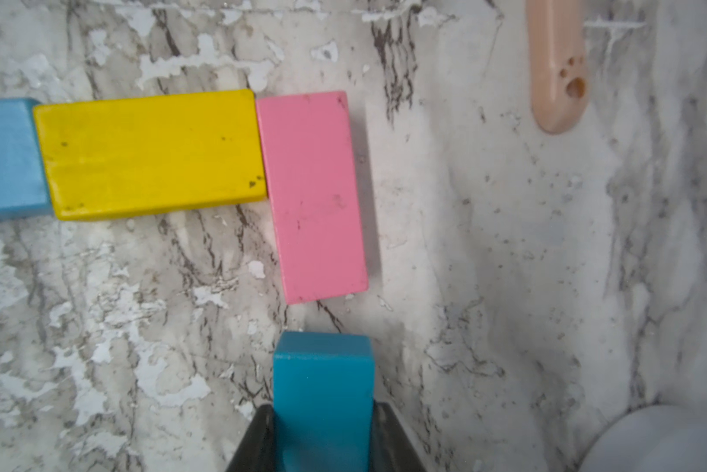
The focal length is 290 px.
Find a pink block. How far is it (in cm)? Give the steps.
Location: (312, 192)
Edge pixels: (270, 202), (358, 191)
Apparent size = √((358 - 270)² + (202 - 191)²) = 89 px
Actual size ≈ 2.8 cm
Depth = focal length · actual size / apparent size = 290 · 2.8 / 89 = 9.1 cm
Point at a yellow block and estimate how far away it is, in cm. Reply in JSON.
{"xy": [151, 153], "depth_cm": 8.4}
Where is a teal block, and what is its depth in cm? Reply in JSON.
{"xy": [323, 377], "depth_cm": 8.4}
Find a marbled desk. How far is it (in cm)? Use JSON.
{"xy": [482, 270], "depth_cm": 12.0}
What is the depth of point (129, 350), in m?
0.103
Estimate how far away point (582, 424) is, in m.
0.135
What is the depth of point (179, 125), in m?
0.085
